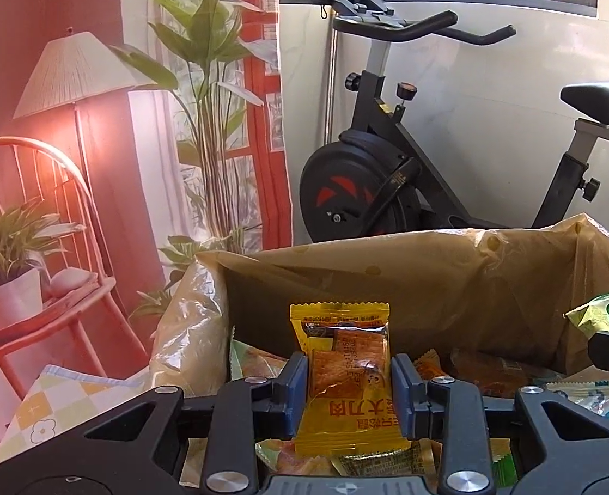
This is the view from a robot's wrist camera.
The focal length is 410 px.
<question>Which is the closer of the two, the point at (108, 42) or the point at (488, 95)?</question>
<answer>the point at (108, 42)</answer>
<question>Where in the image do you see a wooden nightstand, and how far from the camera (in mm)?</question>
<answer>not in view</answer>
<question>what depth is the point at (454, 449) at
No need to be exact.</question>
<answer>66 mm</answer>
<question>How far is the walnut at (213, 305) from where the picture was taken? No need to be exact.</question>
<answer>can't see any walnut</answer>
<question>Is there an exercise bike in view? Reply YES or NO.</question>
<answer>YES</answer>
